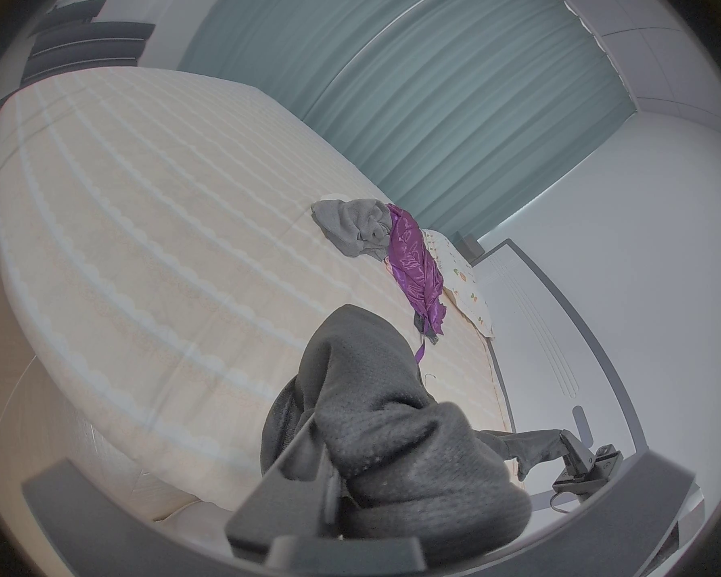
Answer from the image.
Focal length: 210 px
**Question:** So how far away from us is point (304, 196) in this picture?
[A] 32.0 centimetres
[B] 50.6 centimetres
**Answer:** B

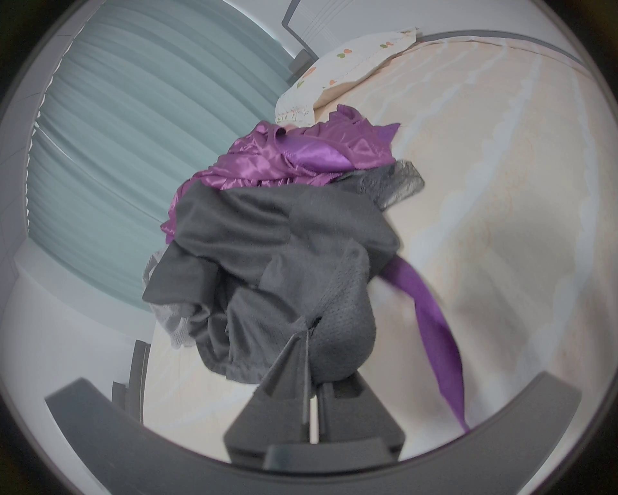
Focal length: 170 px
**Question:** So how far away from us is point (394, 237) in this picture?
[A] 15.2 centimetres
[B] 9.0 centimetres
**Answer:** B

